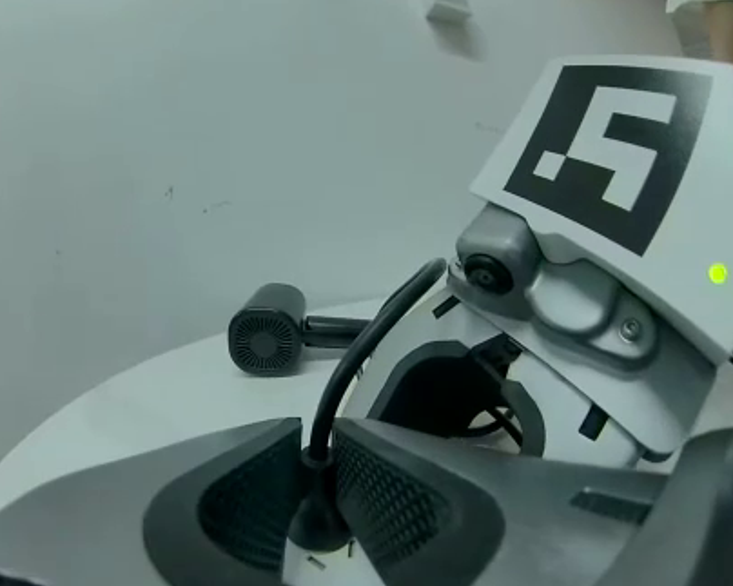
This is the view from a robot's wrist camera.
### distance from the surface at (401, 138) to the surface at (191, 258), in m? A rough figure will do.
approx. 0.41 m

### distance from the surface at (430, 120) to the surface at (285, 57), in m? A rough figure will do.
approx. 0.28 m

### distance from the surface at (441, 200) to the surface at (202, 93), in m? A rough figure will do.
approx. 0.45 m

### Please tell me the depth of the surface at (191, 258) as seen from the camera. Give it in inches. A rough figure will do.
approx. 15 in

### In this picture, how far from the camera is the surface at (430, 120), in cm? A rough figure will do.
approx. 45 cm

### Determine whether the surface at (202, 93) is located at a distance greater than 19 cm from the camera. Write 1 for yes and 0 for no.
1

